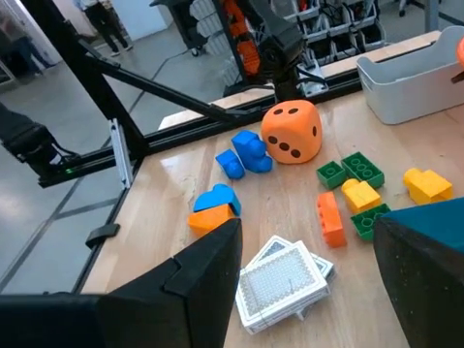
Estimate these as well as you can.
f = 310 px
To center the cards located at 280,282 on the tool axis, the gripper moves 0.6 cm left and 15.9 cm down.
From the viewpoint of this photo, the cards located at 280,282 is 32.2 cm away.
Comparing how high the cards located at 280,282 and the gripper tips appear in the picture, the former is lower.
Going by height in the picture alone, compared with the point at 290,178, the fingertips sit lower.
